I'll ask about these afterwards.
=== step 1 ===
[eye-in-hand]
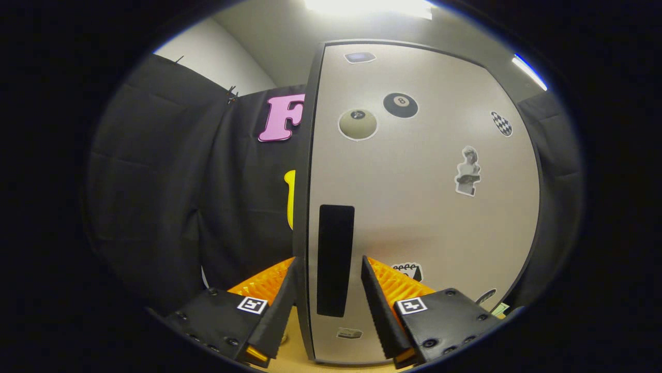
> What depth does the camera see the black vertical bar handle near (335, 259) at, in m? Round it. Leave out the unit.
0.16
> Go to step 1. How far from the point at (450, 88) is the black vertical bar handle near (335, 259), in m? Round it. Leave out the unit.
0.31
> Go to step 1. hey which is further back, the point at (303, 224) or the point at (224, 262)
point at (224, 262)
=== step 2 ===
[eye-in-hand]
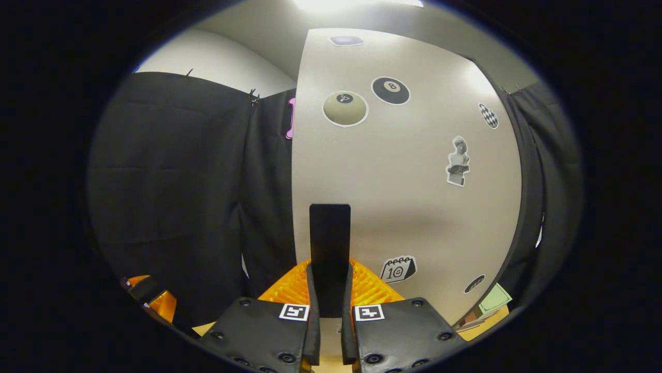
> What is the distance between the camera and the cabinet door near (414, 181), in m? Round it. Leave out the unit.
0.15
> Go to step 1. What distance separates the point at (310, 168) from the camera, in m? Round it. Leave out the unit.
0.18
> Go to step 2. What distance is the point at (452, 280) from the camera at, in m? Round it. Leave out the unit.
0.14
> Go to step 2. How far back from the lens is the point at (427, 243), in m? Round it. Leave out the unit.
0.15
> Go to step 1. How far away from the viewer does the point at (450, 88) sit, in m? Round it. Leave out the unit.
0.15
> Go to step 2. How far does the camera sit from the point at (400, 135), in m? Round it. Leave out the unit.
0.14
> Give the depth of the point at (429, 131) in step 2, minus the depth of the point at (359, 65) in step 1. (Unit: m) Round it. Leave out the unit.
-0.04
